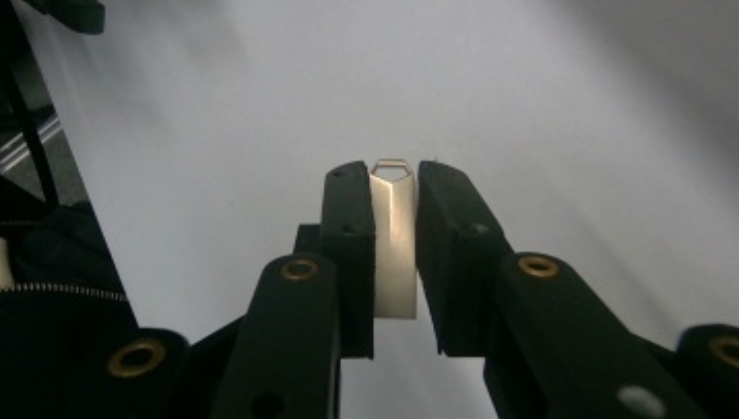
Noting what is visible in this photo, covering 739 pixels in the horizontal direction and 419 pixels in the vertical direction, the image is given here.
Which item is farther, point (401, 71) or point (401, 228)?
point (401, 71)

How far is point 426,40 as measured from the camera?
0.214 meters

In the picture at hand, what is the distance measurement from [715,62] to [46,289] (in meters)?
0.316

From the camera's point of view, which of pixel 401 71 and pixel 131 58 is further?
pixel 131 58

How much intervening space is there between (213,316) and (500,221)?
0.133 metres

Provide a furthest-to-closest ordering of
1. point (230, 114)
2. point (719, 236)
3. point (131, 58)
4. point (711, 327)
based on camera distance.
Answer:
point (131, 58), point (230, 114), point (719, 236), point (711, 327)

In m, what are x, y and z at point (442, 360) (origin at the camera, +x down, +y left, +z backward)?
(0.058, -0.028, -0.173)

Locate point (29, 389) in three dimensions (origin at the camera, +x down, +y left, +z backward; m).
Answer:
(0.084, 0.159, -0.205)

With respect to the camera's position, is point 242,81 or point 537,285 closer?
point 537,285

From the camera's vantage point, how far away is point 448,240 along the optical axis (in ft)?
0.264

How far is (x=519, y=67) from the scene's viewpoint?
0.199 meters

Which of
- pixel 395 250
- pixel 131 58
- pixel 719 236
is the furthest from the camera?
pixel 131 58

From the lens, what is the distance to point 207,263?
0.211 metres

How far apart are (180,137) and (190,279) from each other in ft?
0.255

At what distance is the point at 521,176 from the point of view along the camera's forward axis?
0.185 meters

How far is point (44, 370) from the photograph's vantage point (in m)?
0.211

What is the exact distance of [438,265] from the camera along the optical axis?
3.38 inches

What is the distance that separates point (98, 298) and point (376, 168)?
0.207 meters

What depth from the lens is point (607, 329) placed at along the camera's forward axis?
0.201 feet

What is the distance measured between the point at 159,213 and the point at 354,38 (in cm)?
13.3

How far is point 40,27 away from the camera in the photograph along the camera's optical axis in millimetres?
293

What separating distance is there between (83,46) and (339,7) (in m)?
0.169

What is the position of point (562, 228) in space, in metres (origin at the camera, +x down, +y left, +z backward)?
(0.007, -0.075, -0.176)
